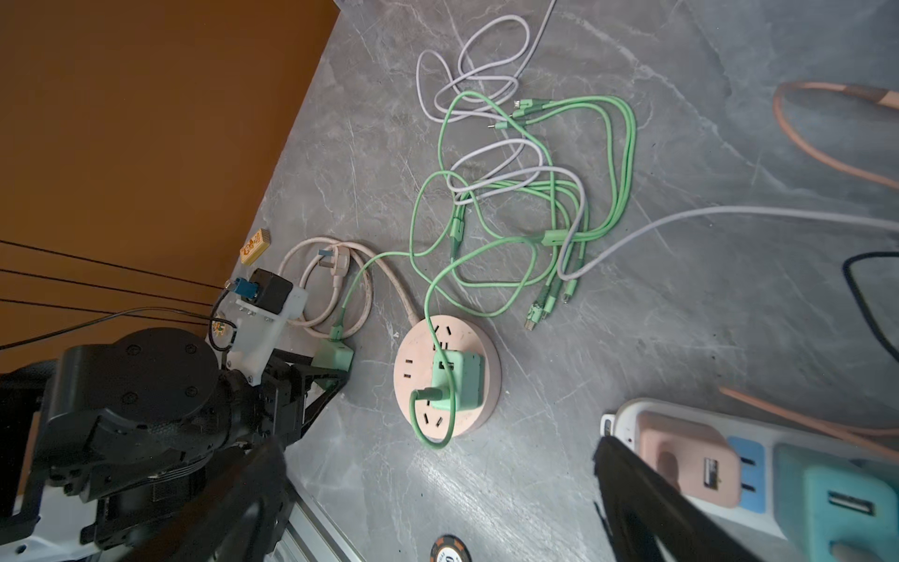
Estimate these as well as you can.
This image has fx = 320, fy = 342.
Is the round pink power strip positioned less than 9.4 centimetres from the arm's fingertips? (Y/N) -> N
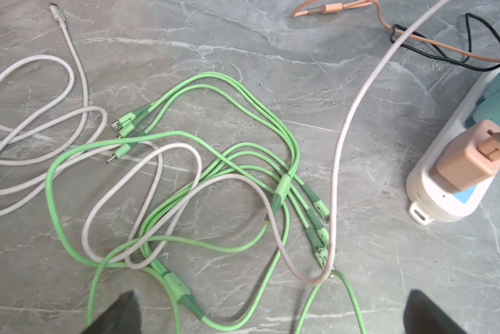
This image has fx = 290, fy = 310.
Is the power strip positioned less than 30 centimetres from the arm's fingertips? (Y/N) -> Y
